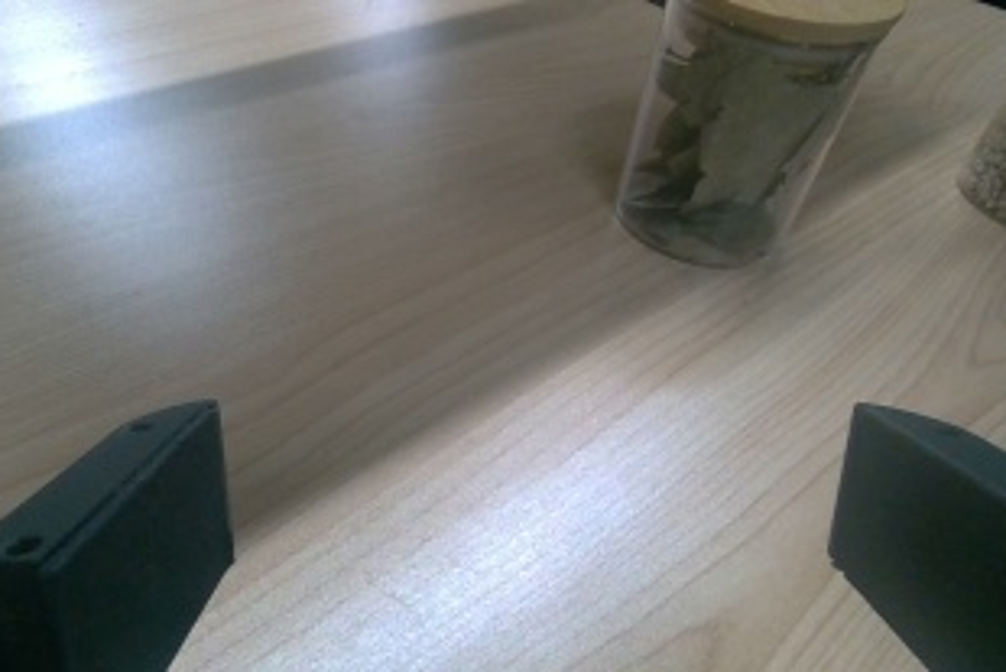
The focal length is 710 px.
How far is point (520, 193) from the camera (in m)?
0.269
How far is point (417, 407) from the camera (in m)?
0.196
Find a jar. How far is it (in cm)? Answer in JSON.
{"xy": [760, 63], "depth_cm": 19.5}
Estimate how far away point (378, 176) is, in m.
0.270
